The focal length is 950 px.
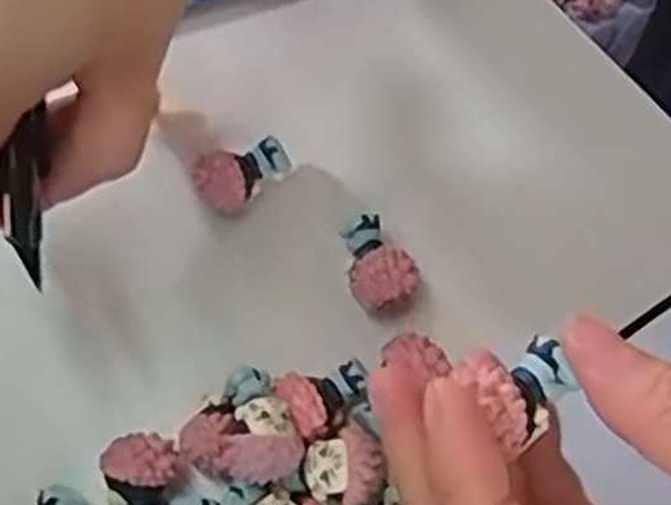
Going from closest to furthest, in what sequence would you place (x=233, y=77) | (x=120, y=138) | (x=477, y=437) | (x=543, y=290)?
(x=477, y=437), (x=120, y=138), (x=543, y=290), (x=233, y=77)

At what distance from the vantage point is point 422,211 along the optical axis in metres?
0.294

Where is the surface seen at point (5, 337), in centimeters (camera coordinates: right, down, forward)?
(-10.1, 2.6, 29.6)

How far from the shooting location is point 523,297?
0.924 feet

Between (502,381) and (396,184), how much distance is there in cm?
13.6

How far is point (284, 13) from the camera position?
329 millimetres

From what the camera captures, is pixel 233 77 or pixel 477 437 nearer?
pixel 477 437

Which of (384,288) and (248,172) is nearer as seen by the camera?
(384,288)

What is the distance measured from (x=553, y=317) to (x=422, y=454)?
4.88 inches

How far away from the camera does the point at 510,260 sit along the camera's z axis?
28.7cm

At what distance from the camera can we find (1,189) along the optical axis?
23.7cm

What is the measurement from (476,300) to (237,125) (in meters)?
0.096

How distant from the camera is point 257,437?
0.771 ft

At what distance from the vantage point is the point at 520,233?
0.948ft

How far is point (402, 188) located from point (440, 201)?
0.013 meters

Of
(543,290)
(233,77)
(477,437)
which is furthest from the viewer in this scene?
(233,77)

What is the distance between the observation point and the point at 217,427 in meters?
0.249

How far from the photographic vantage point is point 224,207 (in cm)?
29.3

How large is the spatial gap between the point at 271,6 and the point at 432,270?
0.367 feet

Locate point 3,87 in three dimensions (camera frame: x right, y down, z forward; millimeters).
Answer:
(-76, -38, 221)

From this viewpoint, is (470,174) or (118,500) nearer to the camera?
(118,500)

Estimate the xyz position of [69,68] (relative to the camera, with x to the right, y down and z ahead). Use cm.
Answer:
(-6.2, -4.3, 22.6)
